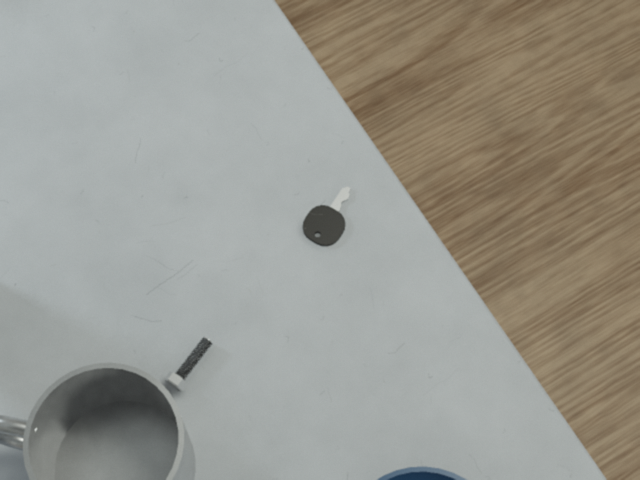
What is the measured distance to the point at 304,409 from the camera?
0.750 metres

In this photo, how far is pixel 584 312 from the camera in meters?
1.456

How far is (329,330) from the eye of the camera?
0.769 meters

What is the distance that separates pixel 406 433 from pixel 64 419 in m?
0.206

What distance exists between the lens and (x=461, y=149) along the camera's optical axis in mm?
1531

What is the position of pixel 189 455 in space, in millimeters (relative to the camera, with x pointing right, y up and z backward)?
(-74, -123, -694)

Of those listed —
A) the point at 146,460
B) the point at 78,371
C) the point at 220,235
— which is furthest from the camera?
the point at 220,235

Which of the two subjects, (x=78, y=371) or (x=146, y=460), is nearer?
(x=78, y=371)

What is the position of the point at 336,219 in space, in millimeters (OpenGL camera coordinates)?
(11, 13, -793)

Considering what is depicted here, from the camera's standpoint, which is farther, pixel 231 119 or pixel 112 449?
pixel 231 119

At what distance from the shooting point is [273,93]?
2.721ft

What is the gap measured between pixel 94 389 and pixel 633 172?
98.3cm

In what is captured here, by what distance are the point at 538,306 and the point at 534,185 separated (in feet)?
0.520

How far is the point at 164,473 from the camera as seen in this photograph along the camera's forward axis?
2.397 ft

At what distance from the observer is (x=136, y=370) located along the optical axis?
67.5cm

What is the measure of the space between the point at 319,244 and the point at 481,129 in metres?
0.794

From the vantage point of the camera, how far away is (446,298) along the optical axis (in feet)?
2.553
